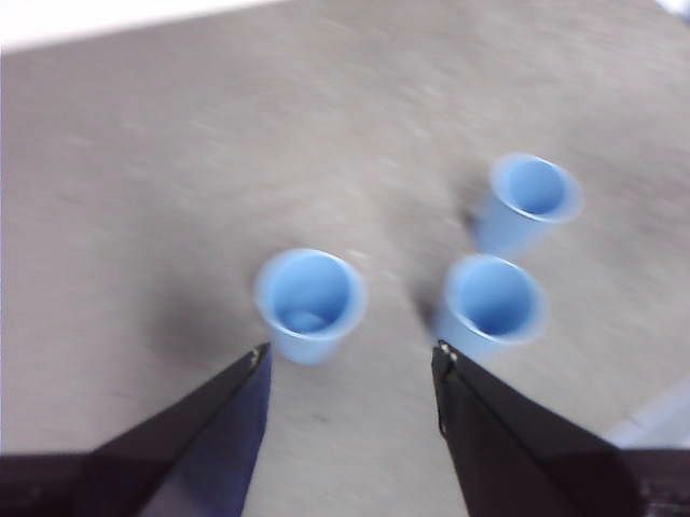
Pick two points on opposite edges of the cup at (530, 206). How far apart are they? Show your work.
Actual size ≈ 11.8 cm
Edge pixels: (513, 256), (546, 160)
Size in the image = √((546 - 513)² + (256 - 160)²) = 102 px
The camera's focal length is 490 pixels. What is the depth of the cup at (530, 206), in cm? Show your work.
Depth = focal length · actual size / size in the image = 490 · 11.8 / 102 = 56.7 cm
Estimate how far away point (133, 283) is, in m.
0.51
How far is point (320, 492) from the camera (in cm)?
43.6
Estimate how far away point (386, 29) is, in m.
0.79
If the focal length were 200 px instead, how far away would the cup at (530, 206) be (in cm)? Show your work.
Depth = focal length · actual size / size in the image = 200 · 11.8 / 102 = 23.1 cm
